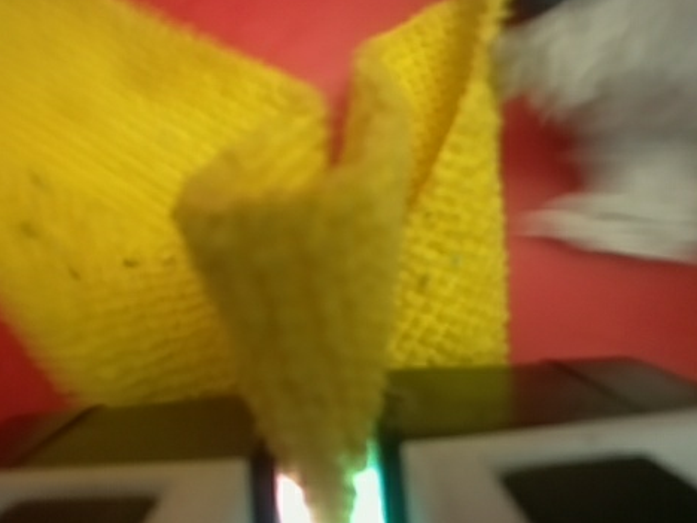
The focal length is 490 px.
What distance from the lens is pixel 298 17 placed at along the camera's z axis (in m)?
0.09

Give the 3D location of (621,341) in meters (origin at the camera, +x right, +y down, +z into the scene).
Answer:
(0.052, 0.015, 0.093)

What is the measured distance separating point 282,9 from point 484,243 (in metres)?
0.06

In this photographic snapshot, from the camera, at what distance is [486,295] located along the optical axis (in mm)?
86

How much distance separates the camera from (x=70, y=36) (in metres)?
0.09

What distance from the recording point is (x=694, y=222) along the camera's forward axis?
86 mm

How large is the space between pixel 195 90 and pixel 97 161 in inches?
0.88

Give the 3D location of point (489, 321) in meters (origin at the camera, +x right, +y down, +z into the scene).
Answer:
(0.025, 0.010, 0.086)

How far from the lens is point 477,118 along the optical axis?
0.08 metres

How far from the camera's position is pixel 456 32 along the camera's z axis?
0.280 ft

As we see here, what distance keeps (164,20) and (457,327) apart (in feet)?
0.25

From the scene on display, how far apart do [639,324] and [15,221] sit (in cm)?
11.8

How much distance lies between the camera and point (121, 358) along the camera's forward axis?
0.09 meters

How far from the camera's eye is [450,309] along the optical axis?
0.09 meters

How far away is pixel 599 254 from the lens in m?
0.09

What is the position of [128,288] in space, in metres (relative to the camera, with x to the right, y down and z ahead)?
(-0.039, 0.005, 0.086)

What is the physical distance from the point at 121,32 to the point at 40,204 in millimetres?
35
